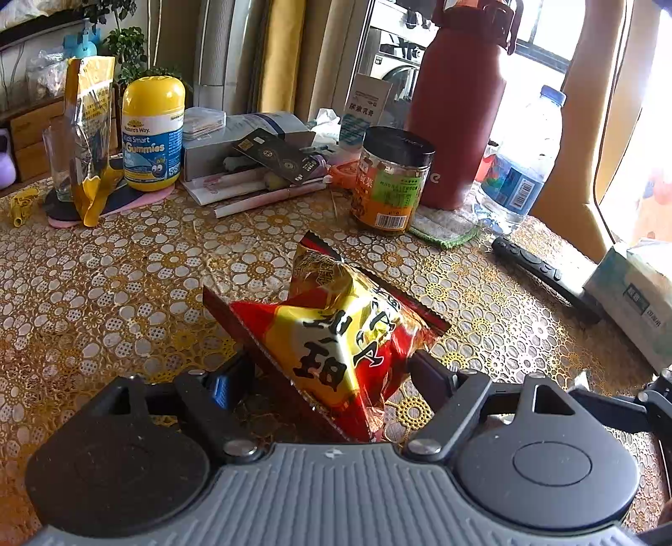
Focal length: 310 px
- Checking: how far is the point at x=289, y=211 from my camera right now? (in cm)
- About 27.2 centimeters.
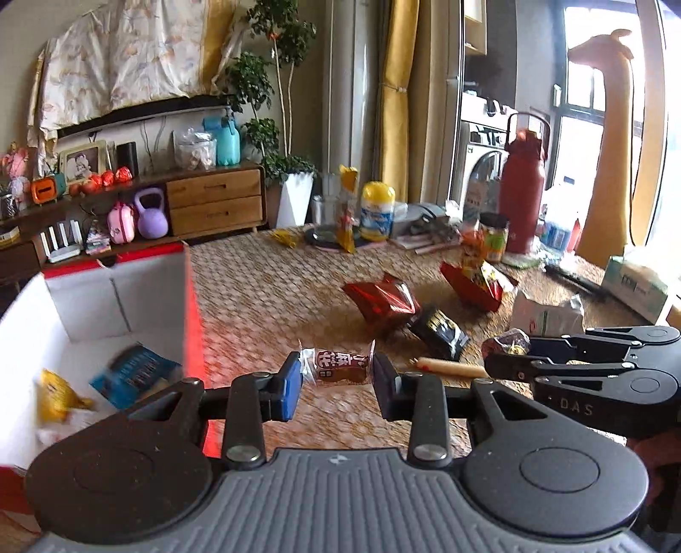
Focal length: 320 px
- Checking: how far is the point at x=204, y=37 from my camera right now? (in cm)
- About 118.7 centimeters.
